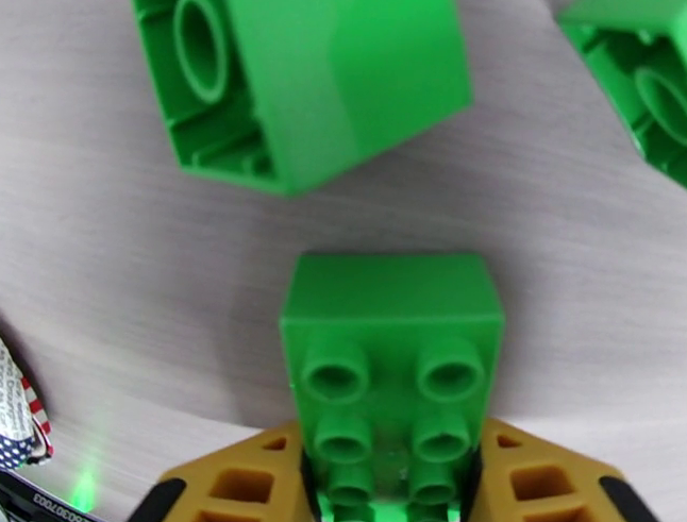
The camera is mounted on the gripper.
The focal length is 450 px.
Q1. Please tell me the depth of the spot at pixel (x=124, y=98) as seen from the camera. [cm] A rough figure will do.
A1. 6

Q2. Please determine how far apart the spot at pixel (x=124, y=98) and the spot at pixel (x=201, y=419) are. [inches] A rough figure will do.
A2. 3

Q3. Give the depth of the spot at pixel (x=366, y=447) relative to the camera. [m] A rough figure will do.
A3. 0.07

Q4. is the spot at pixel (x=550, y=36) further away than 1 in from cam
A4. yes

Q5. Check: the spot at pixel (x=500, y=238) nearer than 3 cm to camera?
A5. no

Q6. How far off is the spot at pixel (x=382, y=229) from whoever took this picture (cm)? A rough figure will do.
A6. 7

